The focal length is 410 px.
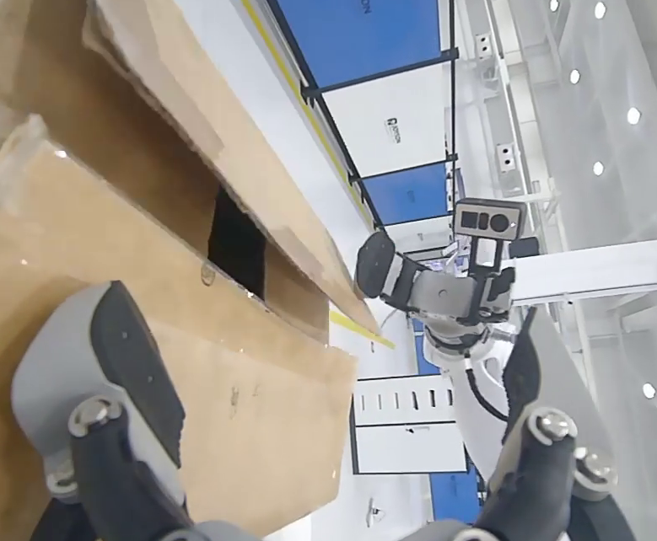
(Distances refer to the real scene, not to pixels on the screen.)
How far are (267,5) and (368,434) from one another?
9.947ft

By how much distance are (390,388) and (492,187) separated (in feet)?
18.805

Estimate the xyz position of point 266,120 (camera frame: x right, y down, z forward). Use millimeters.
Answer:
(-357, -865, 2352)

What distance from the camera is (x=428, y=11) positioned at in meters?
2.460

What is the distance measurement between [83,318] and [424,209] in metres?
4.992

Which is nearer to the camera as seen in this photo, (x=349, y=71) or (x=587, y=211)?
(x=349, y=71)

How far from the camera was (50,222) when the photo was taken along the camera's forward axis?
0.102 m

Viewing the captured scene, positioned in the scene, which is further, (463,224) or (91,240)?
(463,224)

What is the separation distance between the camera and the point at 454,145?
12.141 feet

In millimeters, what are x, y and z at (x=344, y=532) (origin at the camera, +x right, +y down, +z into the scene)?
(110, 1816, 2649)

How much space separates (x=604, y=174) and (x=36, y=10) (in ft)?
27.969

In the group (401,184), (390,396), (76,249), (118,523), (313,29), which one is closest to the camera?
(118,523)

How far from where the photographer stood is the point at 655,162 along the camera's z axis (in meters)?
5.697

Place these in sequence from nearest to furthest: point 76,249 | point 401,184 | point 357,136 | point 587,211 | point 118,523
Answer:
point 118,523
point 76,249
point 357,136
point 401,184
point 587,211

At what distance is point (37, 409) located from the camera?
7.9 centimetres

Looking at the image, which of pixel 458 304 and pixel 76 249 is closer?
pixel 76 249

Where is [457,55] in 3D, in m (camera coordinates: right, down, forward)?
(0.875, -1.466, 2.771)

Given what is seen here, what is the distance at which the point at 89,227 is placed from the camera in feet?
0.369

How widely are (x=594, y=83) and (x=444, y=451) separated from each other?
7269 millimetres

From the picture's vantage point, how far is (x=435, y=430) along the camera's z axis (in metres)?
2.915

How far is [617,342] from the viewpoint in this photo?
7.094 meters

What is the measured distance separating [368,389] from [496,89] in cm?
660.2

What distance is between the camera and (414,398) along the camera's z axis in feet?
9.836
